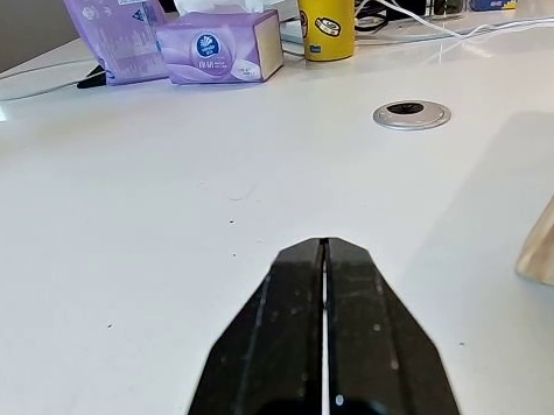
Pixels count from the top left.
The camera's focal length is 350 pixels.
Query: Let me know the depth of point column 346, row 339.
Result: Roughly 58 millimeters.
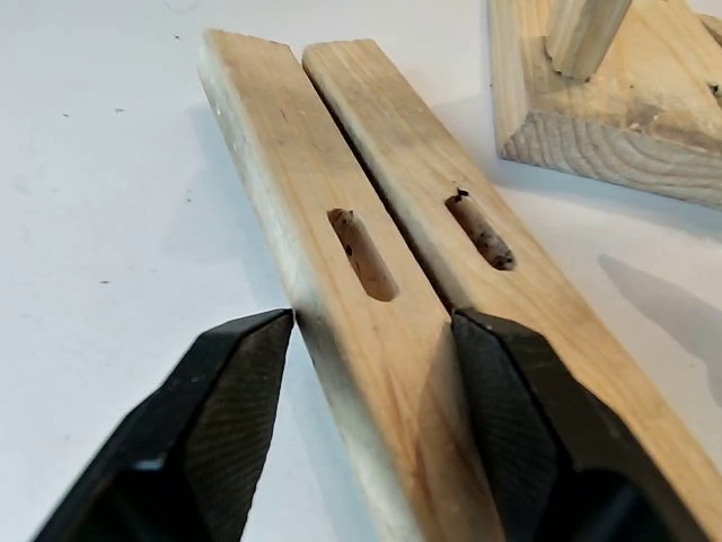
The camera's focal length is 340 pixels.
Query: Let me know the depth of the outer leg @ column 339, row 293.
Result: Roughly 86 millimeters.
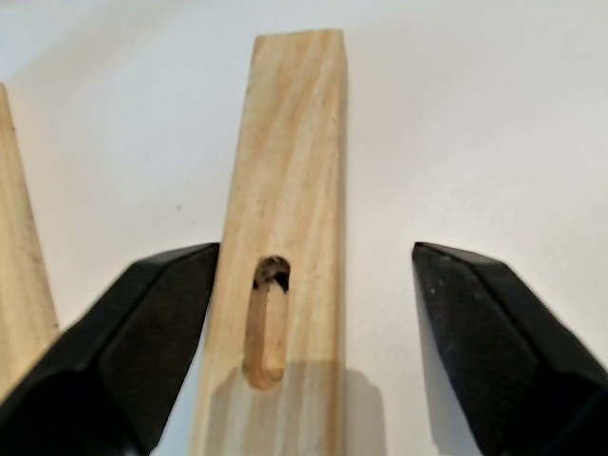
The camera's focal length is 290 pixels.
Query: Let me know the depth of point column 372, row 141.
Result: Roughly 116 millimeters.
